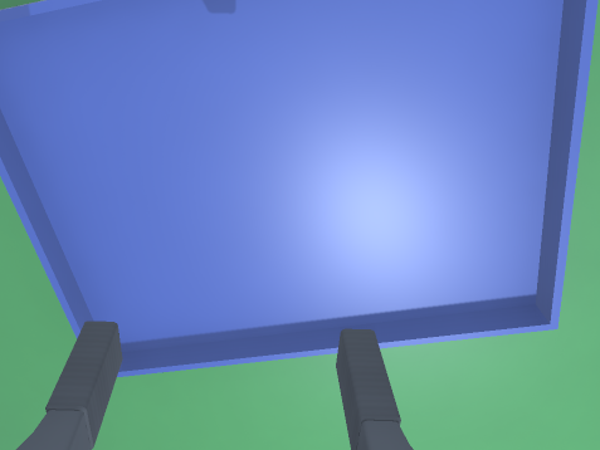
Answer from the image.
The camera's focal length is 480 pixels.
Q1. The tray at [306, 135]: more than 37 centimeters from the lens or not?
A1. no

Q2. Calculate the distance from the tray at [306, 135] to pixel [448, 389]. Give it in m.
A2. Roughly 0.199 meters.

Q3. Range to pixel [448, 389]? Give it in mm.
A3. Roughly 326 millimeters.

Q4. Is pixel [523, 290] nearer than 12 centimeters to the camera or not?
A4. no

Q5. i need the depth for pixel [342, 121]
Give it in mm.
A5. That's 223 millimeters.

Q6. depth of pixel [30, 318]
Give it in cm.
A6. Its depth is about 28.0 centimeters.

